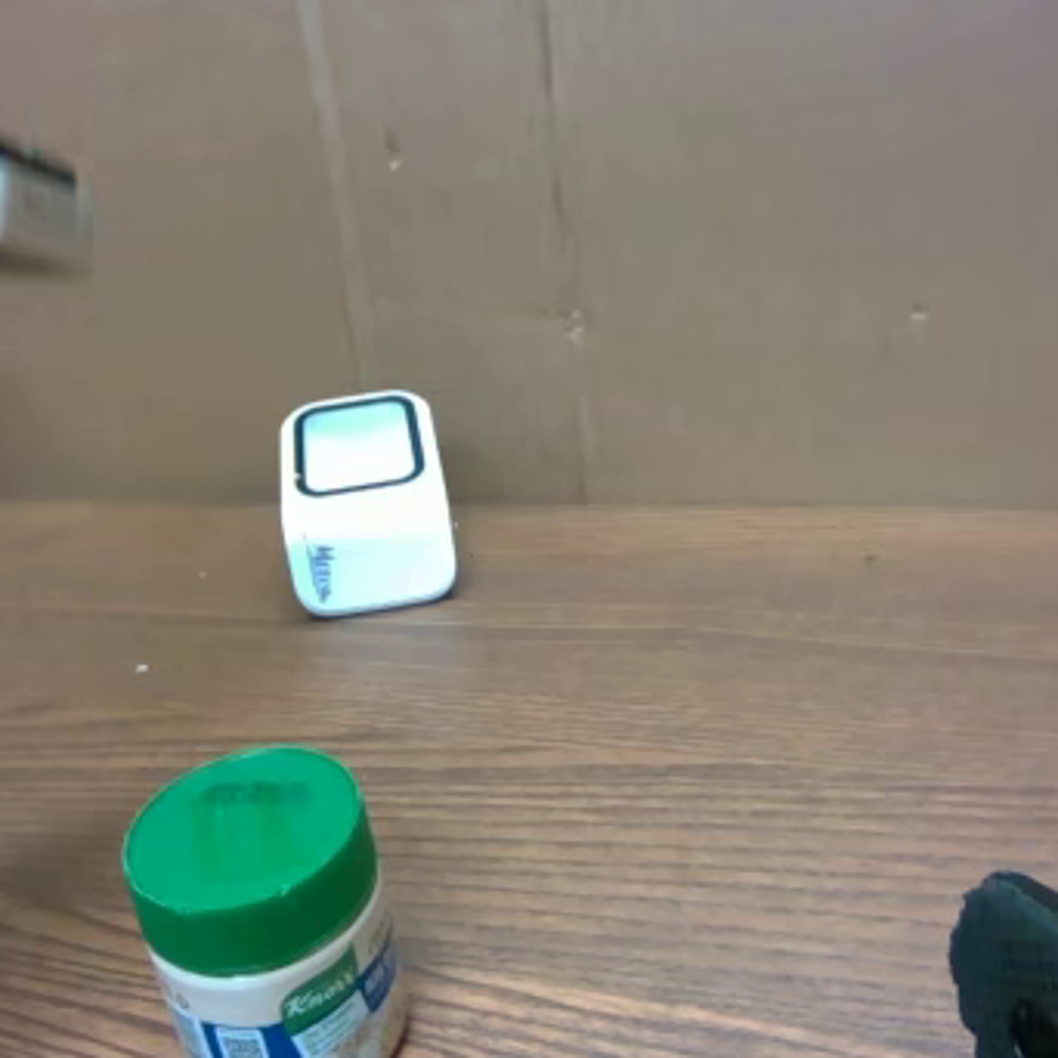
Of the small code and the white scanner, the more remote from the camera is the white scanner.
For the white scanner, the width is 4 inches.
